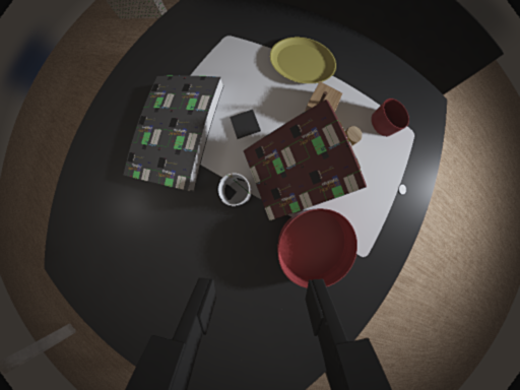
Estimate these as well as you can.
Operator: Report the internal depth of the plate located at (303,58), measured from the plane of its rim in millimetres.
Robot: 11 mm
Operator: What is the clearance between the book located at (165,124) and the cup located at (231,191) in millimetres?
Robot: 63 mm
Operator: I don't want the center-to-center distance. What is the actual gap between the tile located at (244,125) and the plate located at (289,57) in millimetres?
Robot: 99 mm
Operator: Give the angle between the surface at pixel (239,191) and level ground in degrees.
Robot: 0°
